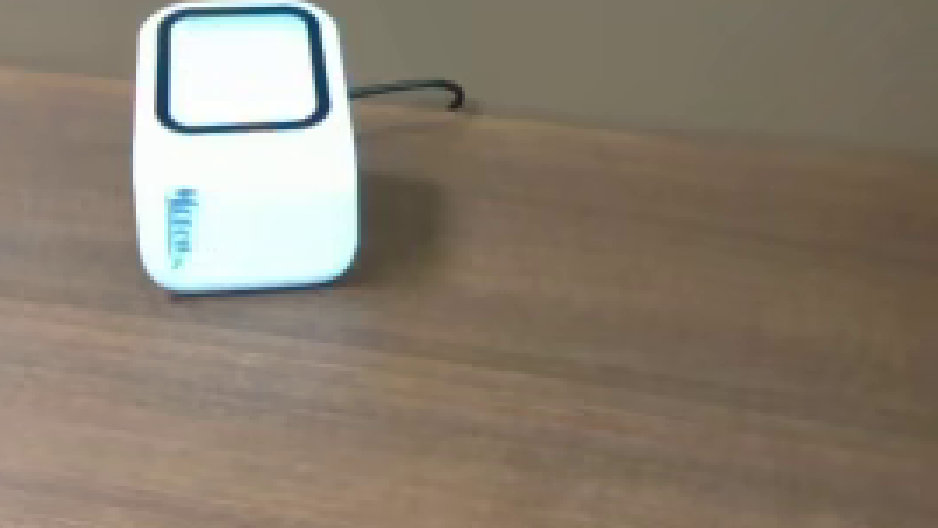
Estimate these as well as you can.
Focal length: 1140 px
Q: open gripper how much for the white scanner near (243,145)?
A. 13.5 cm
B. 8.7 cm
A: B
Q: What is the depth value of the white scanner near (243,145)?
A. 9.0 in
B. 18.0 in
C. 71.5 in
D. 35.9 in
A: B
